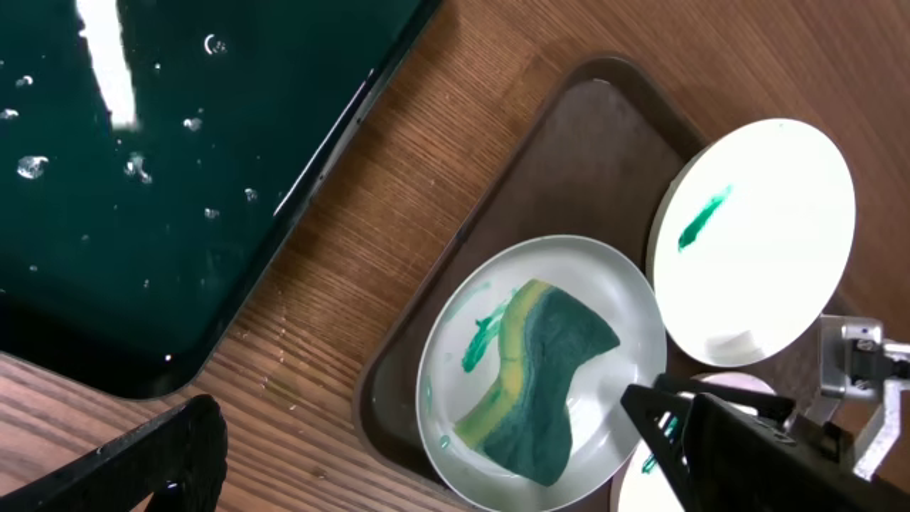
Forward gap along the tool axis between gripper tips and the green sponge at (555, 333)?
Approximately 16.0 centimeters

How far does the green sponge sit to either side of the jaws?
6.1 centimeters to the right

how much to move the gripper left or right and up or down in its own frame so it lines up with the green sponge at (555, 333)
6.1 centimeters to the right / 9.2 centimeters down

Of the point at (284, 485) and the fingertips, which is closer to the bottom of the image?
The point at (284, 485)

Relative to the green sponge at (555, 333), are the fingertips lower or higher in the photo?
Lower

